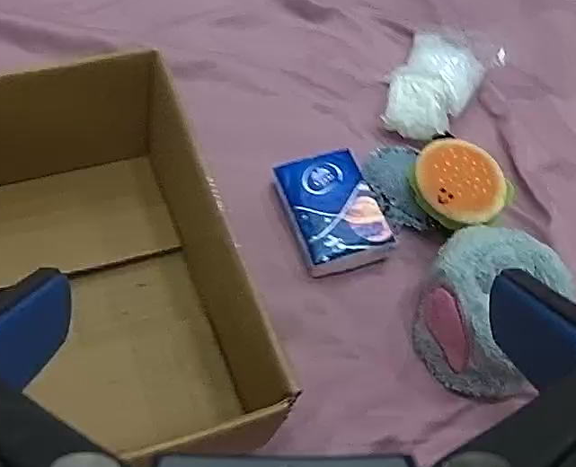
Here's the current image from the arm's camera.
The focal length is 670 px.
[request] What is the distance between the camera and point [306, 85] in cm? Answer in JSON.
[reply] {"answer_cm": 48.7}
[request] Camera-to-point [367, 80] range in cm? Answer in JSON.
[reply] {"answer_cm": 51.0}
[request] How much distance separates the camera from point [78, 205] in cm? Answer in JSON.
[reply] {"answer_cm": 39.8}
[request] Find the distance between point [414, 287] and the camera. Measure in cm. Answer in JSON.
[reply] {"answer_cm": 41.7}
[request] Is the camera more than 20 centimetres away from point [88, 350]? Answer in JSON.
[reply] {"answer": true}
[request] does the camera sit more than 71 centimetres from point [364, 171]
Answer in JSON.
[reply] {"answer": false}
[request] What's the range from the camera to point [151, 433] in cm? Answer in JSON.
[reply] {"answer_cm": 34.2}
